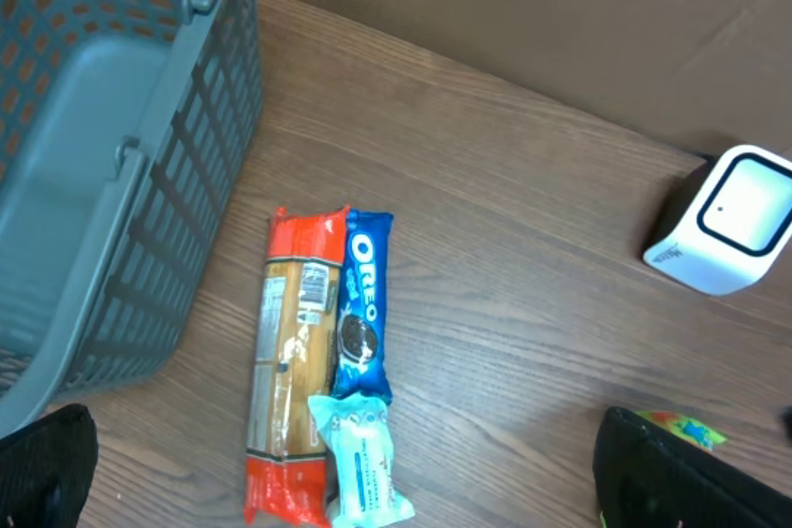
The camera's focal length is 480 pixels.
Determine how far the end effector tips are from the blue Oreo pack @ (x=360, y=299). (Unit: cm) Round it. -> ~37 cm
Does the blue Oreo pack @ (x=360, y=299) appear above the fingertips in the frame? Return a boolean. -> true
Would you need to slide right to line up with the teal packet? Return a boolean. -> true
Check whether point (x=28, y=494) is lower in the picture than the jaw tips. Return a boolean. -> true
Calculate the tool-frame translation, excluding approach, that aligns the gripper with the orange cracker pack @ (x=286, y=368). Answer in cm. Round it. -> left 5 cm, down 20 cm
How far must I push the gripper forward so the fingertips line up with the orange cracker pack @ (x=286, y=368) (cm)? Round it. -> ~27 cm
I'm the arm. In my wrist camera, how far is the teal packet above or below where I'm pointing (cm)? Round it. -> down 26 cm
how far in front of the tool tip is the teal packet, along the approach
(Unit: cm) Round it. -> ~23 cm
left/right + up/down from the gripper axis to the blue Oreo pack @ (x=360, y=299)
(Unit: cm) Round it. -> right 2 cm, down 16 cm
